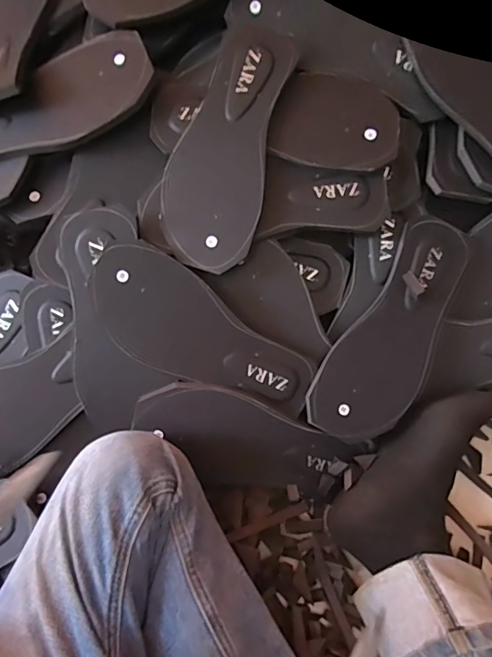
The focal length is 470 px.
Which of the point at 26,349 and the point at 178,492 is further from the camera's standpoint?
the point at 26,349

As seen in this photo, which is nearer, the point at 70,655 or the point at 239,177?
the point at 70,655

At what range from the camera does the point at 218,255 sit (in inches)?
18.24

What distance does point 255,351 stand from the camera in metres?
0.478

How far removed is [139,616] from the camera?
374mm

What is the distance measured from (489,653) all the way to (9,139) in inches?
25.01

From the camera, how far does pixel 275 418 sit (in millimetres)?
480

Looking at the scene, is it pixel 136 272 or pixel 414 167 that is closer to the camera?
pixel 136 272

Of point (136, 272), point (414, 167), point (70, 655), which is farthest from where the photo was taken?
point (414, 167)

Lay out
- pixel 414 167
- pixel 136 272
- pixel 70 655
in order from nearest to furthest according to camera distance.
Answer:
pixel 70 655
pixel 136 272
pixel 414 167

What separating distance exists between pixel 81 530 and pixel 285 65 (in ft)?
1.520

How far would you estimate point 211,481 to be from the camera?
0.488 meters

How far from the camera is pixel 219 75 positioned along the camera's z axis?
1.523 feet

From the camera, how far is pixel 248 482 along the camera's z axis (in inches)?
19.21

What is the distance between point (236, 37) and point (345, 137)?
0.475ft

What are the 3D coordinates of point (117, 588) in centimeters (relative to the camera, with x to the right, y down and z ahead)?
(-9.8, 19.9, 35.8)

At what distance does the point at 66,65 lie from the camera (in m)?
0.474

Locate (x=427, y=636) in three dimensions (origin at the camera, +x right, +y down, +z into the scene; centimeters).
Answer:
(15.1, 25.7, 38.9)

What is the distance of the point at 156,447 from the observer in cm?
41.3

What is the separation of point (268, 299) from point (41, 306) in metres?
0.242

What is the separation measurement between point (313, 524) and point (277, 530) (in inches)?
1.57

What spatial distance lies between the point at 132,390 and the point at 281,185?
0.842 feet

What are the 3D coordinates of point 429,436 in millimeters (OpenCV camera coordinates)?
(186, 110, 475)
